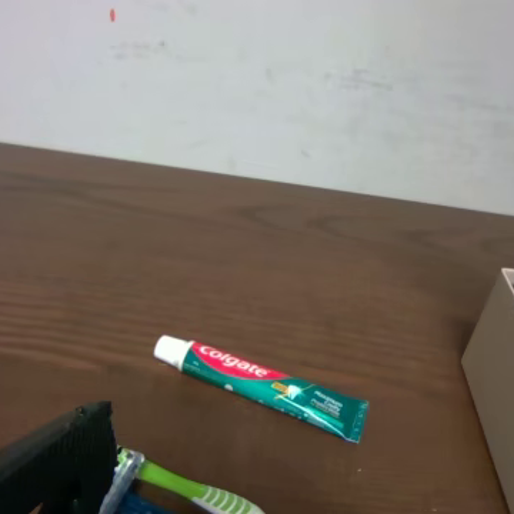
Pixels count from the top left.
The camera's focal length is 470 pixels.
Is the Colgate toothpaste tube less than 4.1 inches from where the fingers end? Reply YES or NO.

NO

